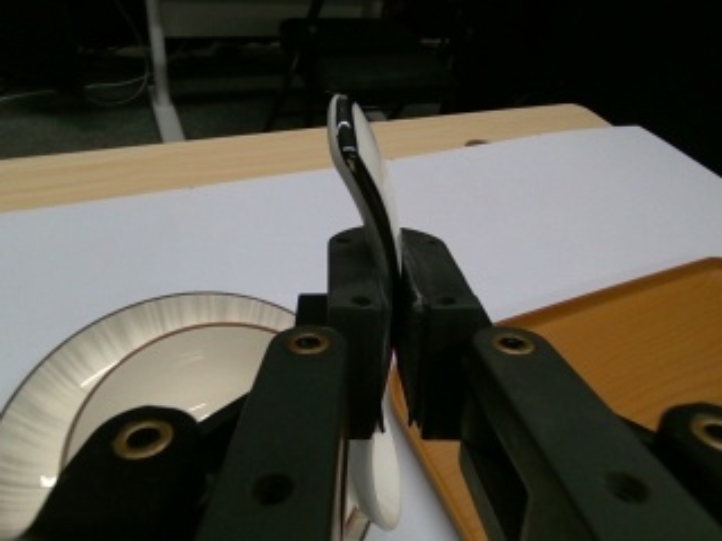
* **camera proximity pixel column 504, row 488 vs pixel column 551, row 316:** pixel column 504, row 488
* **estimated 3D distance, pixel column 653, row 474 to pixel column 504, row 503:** 2.5 cm
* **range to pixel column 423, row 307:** 8.4 cm
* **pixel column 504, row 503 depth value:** 7.0 cm
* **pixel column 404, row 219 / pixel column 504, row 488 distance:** 34.6 cm
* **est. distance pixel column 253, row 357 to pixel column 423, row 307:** 15.8 cm
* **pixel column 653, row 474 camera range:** 5.1 cm
